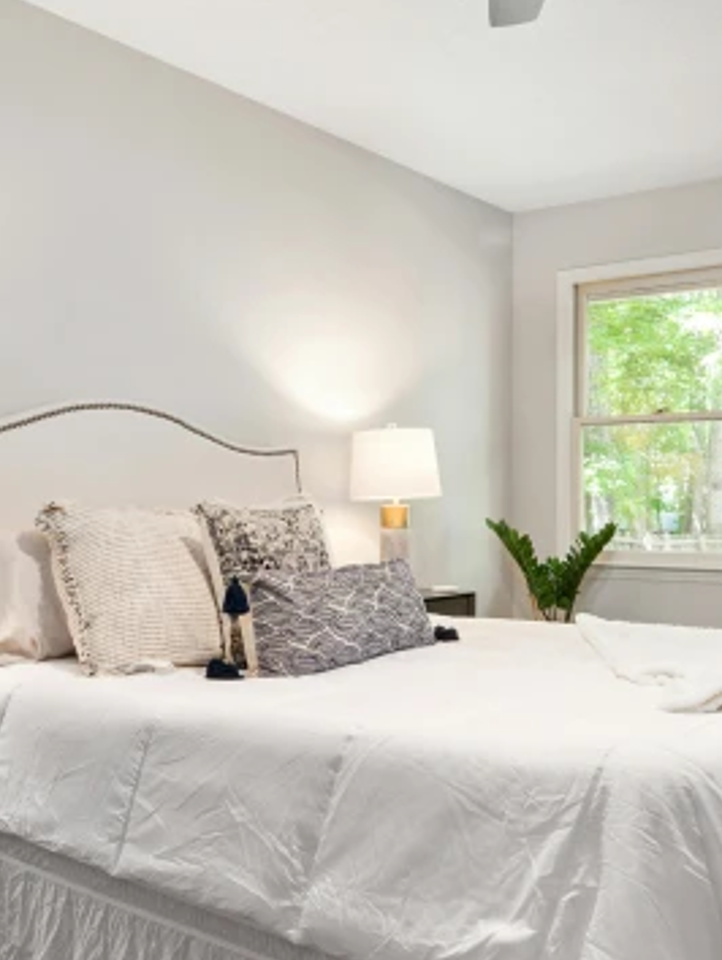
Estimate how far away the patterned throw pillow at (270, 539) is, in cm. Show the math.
Endpoints: (210, 540), (324, 533)
True size ≈ 31.6 cm
Size in pixels = sqrt((324 - 210)^2 + (540 - 533)^2) = 114 px
Focal length ≈ 1100 px
Distance from the camera = focal length * true size / size in pixels = 1100 * 31.6 / 114 = 304.9 cm
